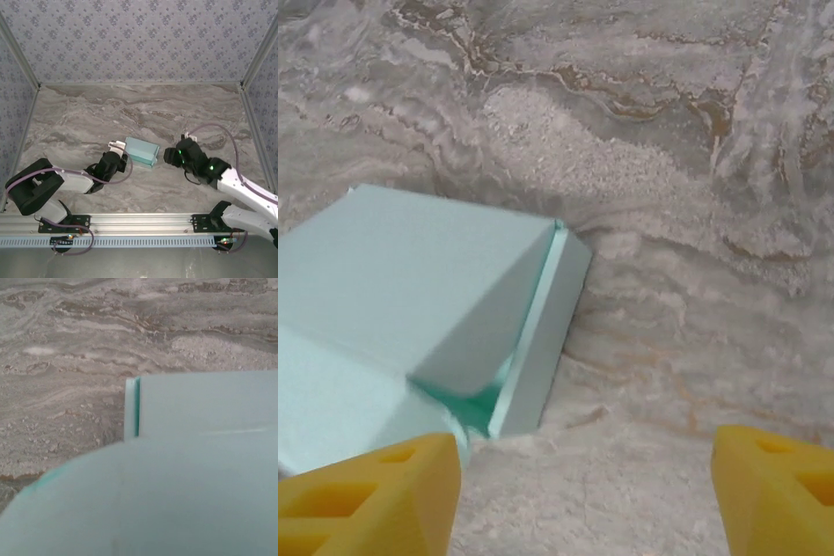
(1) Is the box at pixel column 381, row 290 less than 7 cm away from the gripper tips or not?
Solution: no
